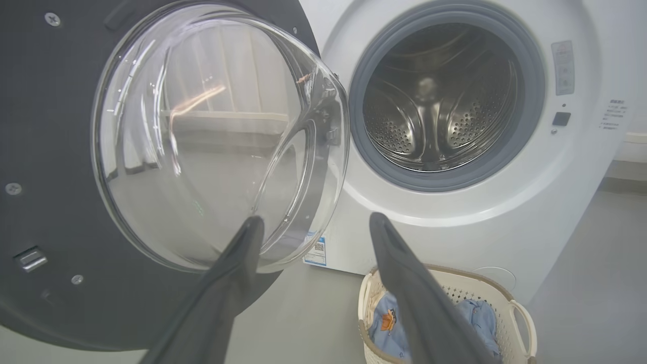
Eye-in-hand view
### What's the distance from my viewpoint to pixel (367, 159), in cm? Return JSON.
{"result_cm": 53.2}

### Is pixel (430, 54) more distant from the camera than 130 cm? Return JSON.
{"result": false}

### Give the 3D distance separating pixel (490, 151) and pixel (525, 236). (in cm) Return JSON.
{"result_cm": 19.2}

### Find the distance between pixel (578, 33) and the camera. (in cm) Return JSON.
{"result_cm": 33.5}

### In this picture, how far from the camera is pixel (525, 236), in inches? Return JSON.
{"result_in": 19.4}

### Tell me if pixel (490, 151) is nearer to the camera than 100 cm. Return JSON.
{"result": true}

